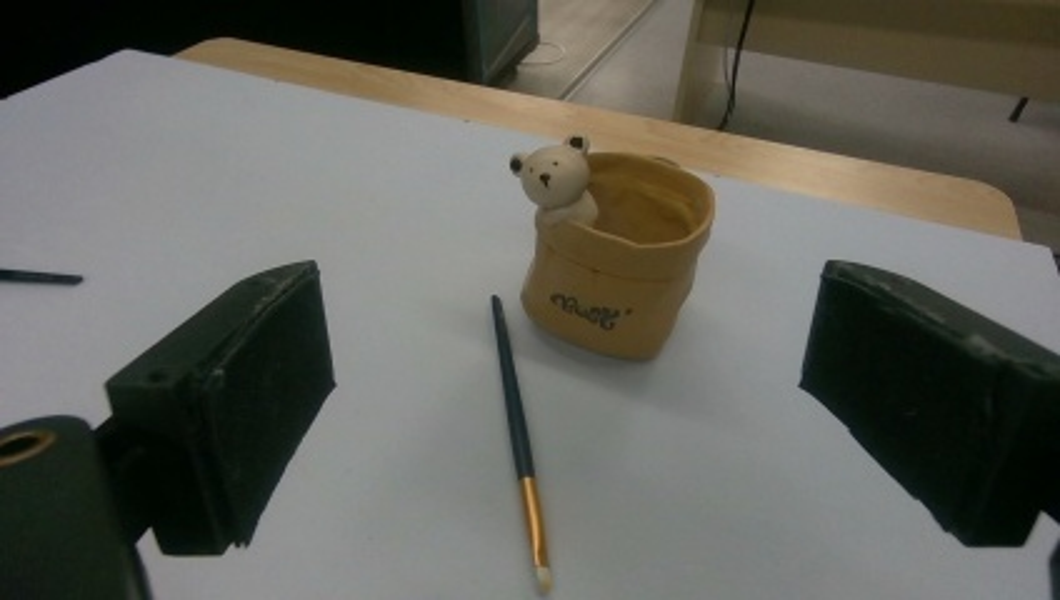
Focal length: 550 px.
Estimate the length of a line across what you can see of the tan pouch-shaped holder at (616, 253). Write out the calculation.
Real span ≈ 9.4 cm
Opposite edges: (568, 340), (622, 152)
Span in the image = sqrt((622 - 568)^2 + (340 - 152)^2) = 196 px
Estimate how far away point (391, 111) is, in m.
0.455
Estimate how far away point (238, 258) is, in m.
0.328
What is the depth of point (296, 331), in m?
0.080
